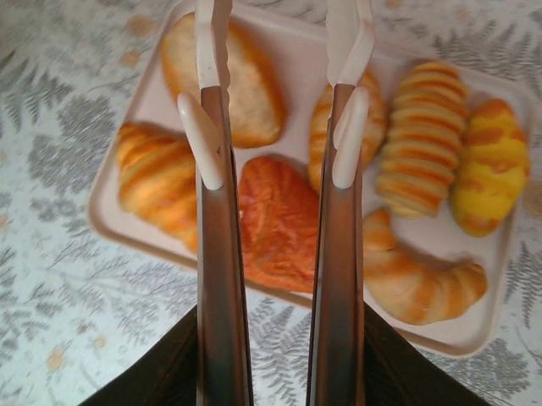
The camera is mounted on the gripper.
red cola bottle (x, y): not in the image
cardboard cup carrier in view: no
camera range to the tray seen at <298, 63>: 34 centimetres
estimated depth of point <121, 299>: 30 centimetres
